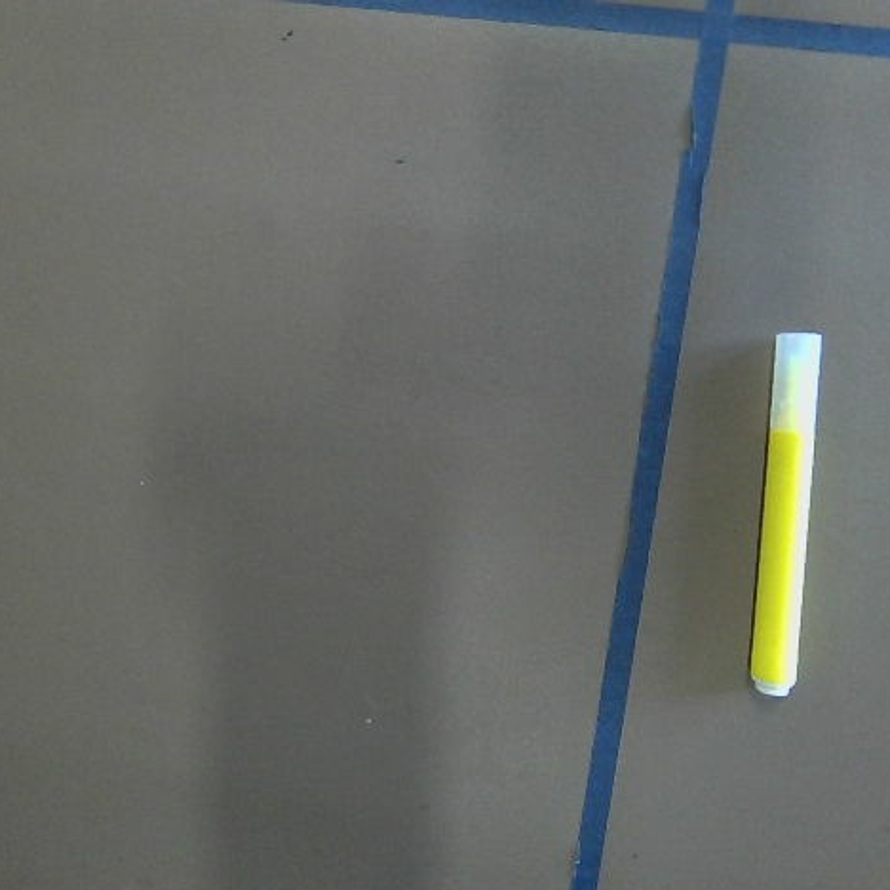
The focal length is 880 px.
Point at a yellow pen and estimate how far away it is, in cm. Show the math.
Pixel: (799, 350)
Endpoints: (771, 695), (799, 333)
Size in the image = sqrt((799 - 771)^2 + (695 - 333)^2) = 363 px
Actual size ≈ 13.3 cm
Distance from the camera = focal length * actual size / size in the image = 880 * 13.3 / 363 = 32.2 cm
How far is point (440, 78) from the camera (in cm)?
33.3
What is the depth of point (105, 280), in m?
0.351
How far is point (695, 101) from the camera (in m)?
0.324
